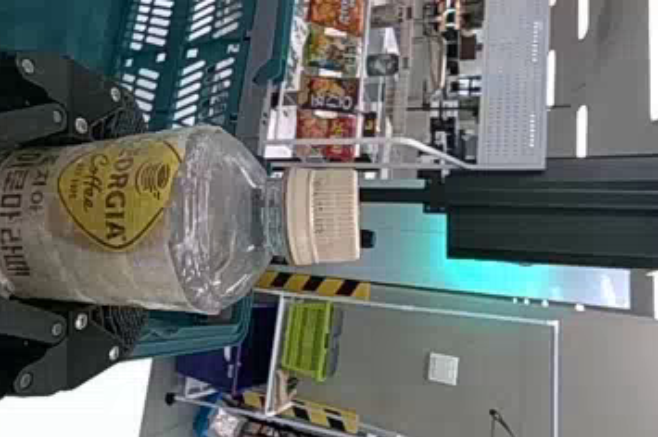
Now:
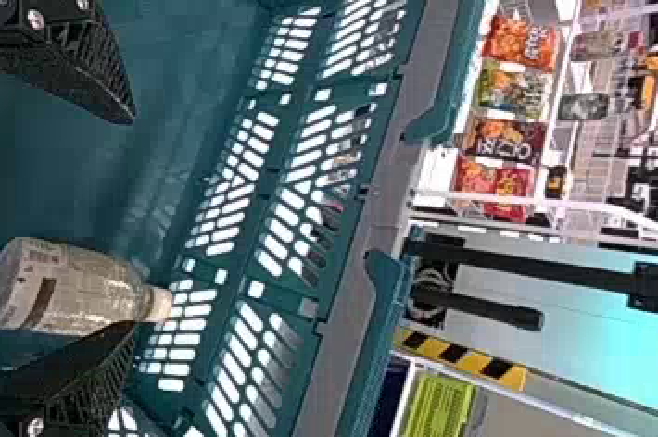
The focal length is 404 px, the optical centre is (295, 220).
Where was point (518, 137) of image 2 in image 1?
[341, 91]
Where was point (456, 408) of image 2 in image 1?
[320, 324]
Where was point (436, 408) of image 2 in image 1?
[305, 328]
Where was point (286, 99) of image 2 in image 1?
[161, 57]
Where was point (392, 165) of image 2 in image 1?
[250, 99]
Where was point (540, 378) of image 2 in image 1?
[378, 287]
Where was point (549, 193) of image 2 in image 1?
[366, 133]
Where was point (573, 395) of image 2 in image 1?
[401, 293]
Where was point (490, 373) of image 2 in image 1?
[343, 292]
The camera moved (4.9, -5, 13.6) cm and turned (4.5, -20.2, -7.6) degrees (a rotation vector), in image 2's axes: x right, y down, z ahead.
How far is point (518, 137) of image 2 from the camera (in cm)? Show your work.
In image 1: (341, 91)
Lens distortion: small
Without the rotation = (341, 91) rotated by (-4.5, 20.2, 7.6) degrees = (512, 130)
Parallax in y = 130 − 137 = -7 px, too small to triangulate
Depth by eye ≈ 121.9 cm
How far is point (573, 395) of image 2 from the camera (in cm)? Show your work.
In image 1: (401, 293)
Lens distortion: small
Without the rotation = (401, 293) rotated by (-4.5, 20.2, 7.6) degrees = (565, 369)
Parallax in y = 369 − 395 = -26 px
Pixels from centre = 369 − 220 = 149 px
Depth = (focal length × move down − pixels from centre × move ahead) / parallax = (404 × (-5) − 149 × 13.6) / (-26) = (-2020 − 2026.4) / (-26) = -4046.4 / (-26) = 155.6 cm
